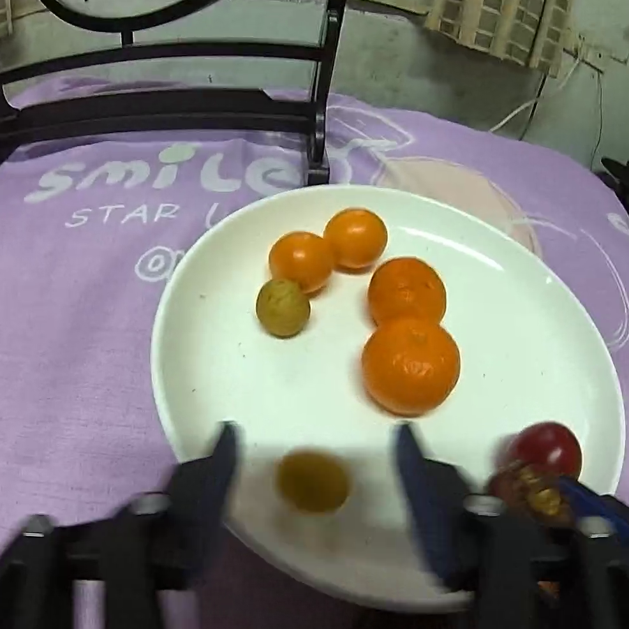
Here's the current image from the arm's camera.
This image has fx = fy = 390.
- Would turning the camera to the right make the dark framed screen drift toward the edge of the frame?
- yes
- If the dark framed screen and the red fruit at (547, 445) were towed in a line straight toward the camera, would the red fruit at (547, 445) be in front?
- yes
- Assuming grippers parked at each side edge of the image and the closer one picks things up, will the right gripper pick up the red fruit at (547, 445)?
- yes
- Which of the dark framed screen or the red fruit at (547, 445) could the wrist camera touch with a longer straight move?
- the dark framed screen
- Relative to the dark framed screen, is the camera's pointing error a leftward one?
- no
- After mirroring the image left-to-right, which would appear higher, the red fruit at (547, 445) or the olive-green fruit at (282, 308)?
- the olive-green fruit
